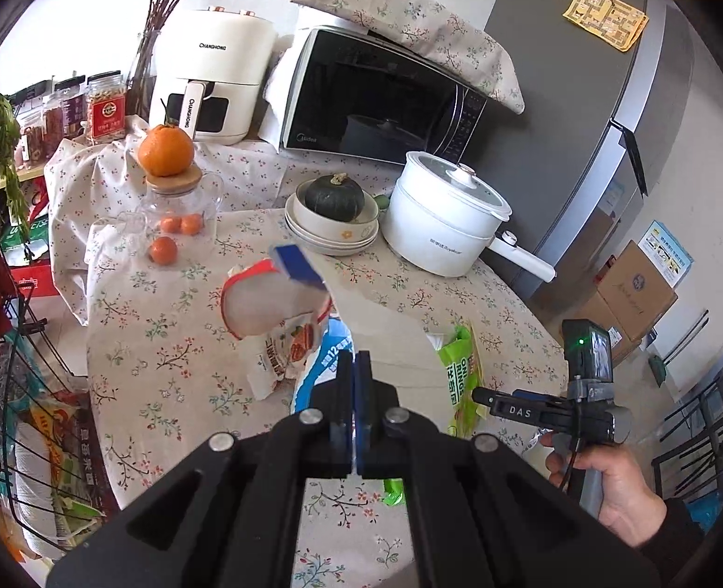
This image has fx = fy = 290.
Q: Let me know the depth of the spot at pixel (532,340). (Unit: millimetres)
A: 514 millimetres
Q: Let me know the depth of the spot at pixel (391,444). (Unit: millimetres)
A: 75 millimetres
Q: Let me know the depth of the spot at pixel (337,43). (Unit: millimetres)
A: 344 millimetres
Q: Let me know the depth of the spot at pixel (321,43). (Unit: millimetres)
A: 334 millimetres
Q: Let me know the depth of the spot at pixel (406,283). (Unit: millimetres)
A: 503 millimetres
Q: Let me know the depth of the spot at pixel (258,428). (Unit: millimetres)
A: 253 millimetres
